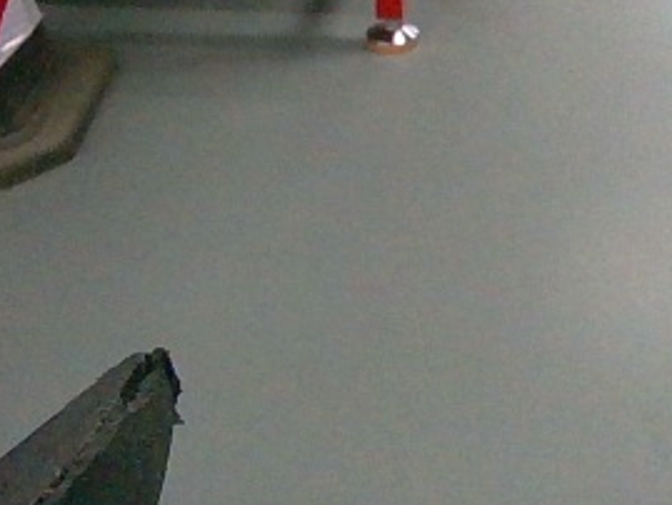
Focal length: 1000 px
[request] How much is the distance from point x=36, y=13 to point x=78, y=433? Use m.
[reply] around 1.384 m
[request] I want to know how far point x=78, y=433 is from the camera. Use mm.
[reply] around 92 mm
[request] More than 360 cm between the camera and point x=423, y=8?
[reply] no
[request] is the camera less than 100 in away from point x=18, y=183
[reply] yes
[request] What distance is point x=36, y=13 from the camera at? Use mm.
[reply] around 1379 mm
